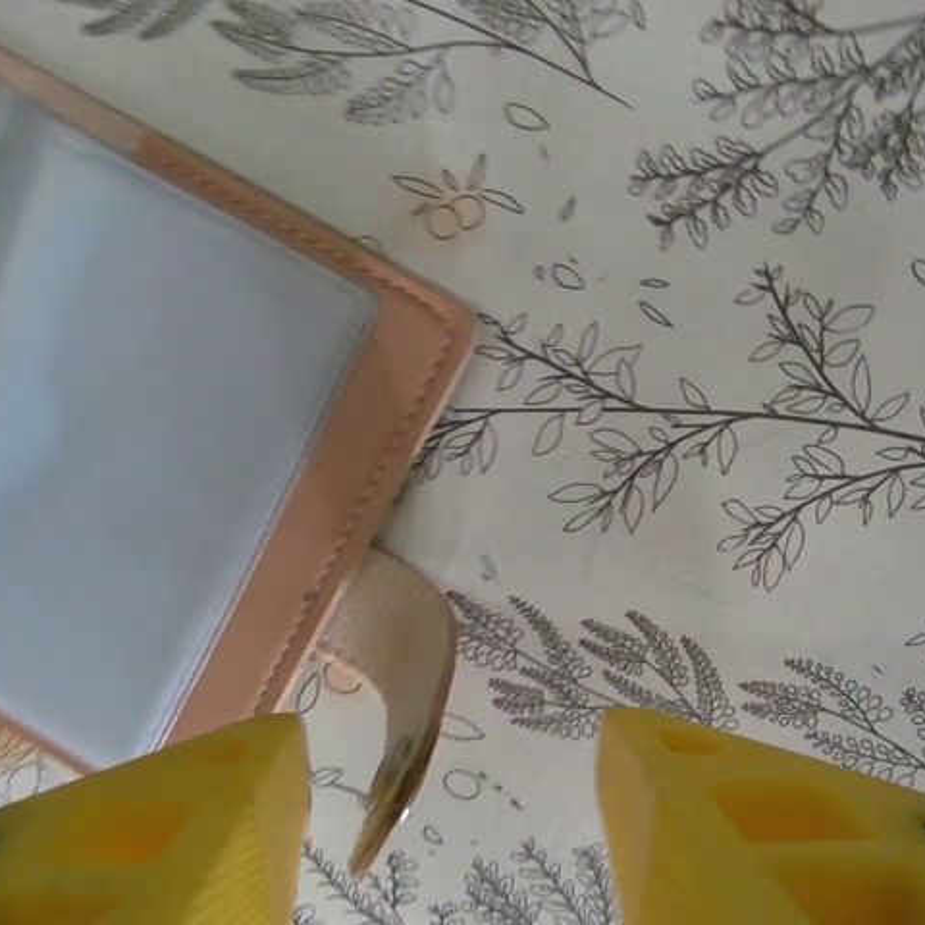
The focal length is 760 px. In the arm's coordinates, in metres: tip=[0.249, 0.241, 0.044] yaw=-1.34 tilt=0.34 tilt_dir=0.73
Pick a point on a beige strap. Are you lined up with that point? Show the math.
Beige strap: pixel (390, 634)
Spot straight below the gripper: (461, 724)
Offset right in the picture: about -0.014 m
Offset up in the picture: about 0.004 m
Picture right, in the arm's axes = (cos(yaw), sin(yaw)) = (cos(-1.34), sin(-1.34)) = (0.229, -0.973)
Picture up, in the arm's axes = (-sin(yaw), cos(yaw)) = (0.973, 0.229)
Move = offset right * picture right + offset up * picture up = -0.014 * (0.229, -0.973) + 0.004 * (0.973, 0.229) = (0.001, 0.015) m
New position = tip + move = (0.249, 0.241) + (0.001, 0.015) = (0.250, 0.256) m
Distance to move = sqrt(0.001^2 + 0.015^2) = 0.015 m
Lined up (within 0.02 m)? 0.015 < 0.02, so yes
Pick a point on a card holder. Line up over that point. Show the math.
Card holder: pixel (133, 403)
Spot straight below the gripper: (461, 724)
Offset right in the picture: about -0.058 m
Offset up in the picture: about 0.041 m
Picture right, in the arm's axes = (cos(yaw), sin(yaw)) = (cos(-1.34), sin(-1.34)) = (0.229, -0.973)
Picture up, in the arm's axes = (-sin(yaw), cos(yaw)) = (0.973, 0.229)
Move = offset right * picture right + offset up * picture up = -0.058 * (0.229, -0.973) + 0.041 * (0.973, 0.229) = (0.027, 0.066) m
New position = tip + move = (0.249, 0.241) + (0.027, 0.066) = (0.276, 0.307) m
Distance to move = sqrt(0.027^2 + 0.066^2) = 0.071 m
Lined up already (within 0.02 m)? 0.071 >= 0.02, so no
